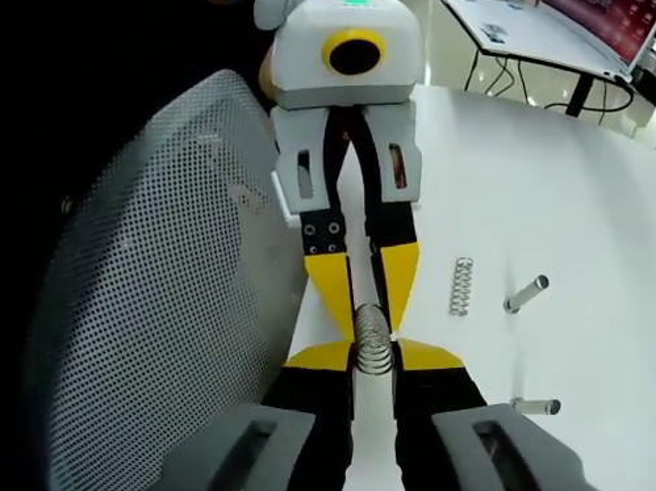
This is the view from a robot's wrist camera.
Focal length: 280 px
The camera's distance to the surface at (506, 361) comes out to 18 centimeters.
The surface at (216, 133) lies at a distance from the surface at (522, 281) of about 30 centimeters.
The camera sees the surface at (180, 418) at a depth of 15 centimeters.
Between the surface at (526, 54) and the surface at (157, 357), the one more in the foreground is the surface at (157, 357).
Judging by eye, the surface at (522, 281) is 21 centimeters from the camera.
